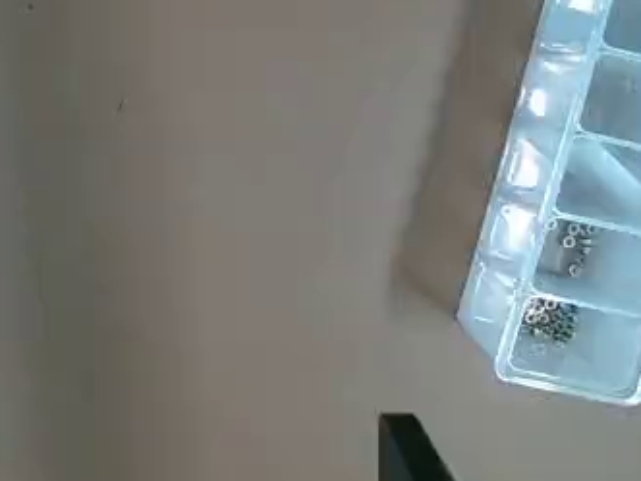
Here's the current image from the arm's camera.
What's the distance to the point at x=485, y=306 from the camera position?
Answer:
591 mm
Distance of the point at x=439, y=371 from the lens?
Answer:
652 mm
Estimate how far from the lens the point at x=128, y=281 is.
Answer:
586 mm
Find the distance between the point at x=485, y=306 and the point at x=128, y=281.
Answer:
274 mm
